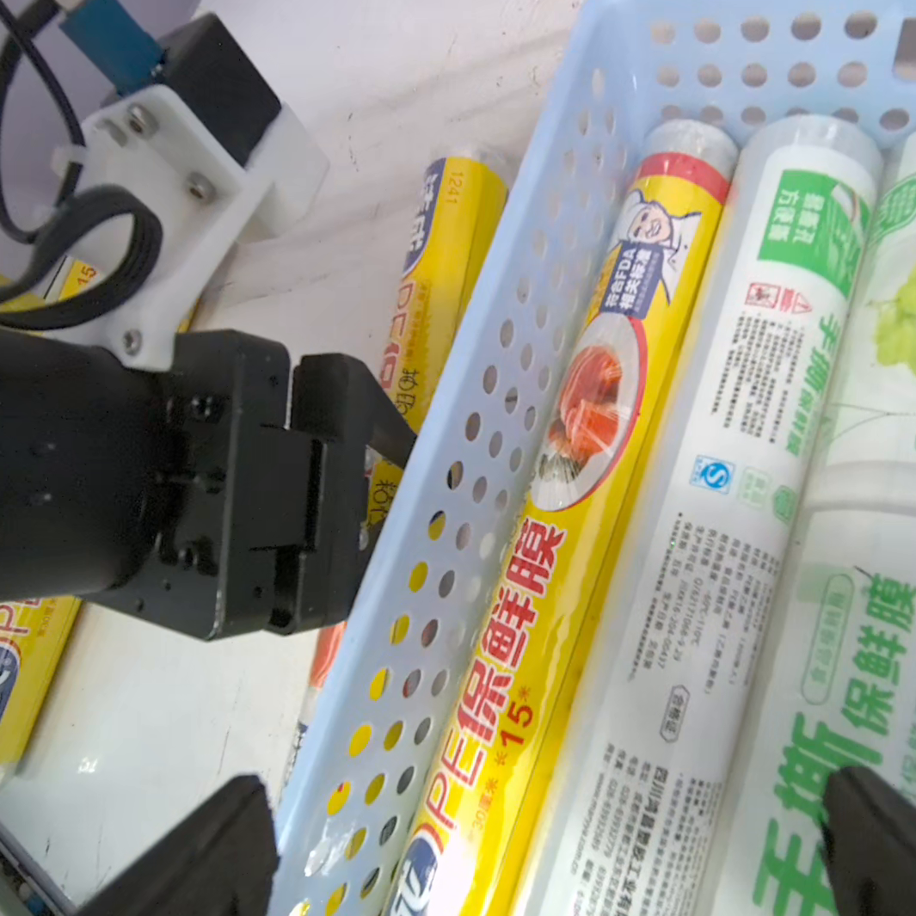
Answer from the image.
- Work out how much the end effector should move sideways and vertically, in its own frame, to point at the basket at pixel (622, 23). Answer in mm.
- Right by 24 millimetres, up by 127 millimetres.
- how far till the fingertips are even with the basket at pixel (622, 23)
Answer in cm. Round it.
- 17 centimetres.
